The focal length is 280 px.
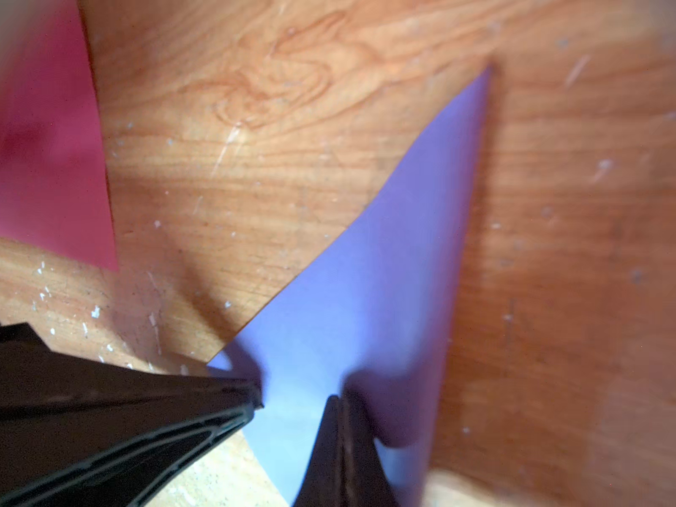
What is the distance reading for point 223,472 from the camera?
13.8cm

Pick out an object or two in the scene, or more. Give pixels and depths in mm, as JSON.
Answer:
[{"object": "pink paper", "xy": [47, 175], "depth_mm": 158}]

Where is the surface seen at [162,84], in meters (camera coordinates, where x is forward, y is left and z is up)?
(0.109, 0.068, 0.061)

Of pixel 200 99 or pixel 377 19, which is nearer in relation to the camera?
pixel 377 19

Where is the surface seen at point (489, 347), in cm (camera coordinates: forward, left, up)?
(7.6, -4.1, -2.3)

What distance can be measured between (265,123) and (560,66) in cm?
7.9

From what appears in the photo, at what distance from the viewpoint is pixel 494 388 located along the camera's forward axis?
77 millimetres

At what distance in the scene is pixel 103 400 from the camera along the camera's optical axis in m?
0.09

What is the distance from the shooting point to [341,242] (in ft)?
0.29

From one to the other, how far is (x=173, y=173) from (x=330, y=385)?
0.323ft

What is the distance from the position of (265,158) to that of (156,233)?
2.66 inches

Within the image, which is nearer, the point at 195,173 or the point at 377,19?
the point at 377,19

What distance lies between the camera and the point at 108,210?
13.9 cm

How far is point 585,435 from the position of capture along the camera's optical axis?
0.07 m

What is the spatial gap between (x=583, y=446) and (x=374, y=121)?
0.10m

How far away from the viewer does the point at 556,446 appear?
2.88 inches

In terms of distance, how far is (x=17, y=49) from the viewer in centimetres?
14.9

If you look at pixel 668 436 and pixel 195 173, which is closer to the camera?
pixel 668 436
